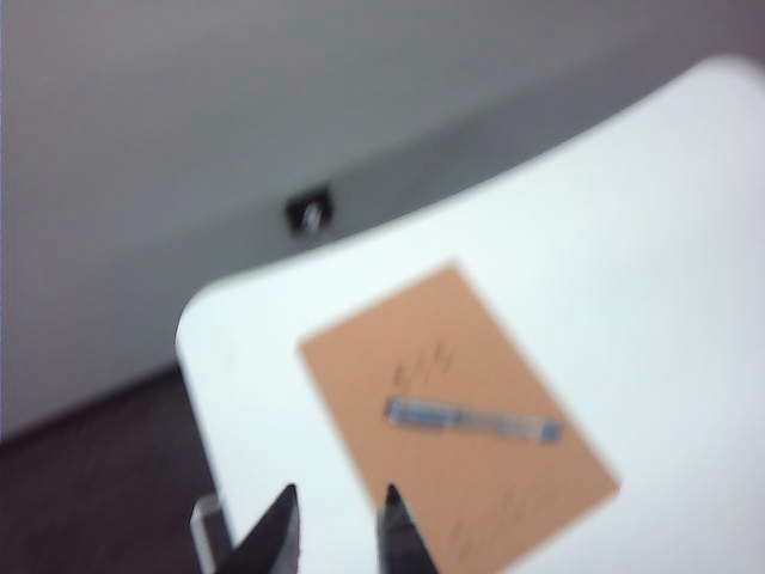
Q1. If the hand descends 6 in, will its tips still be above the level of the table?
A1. Yes

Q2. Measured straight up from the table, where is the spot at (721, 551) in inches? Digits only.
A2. 0.0

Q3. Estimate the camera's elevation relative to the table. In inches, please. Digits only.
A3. 18.4

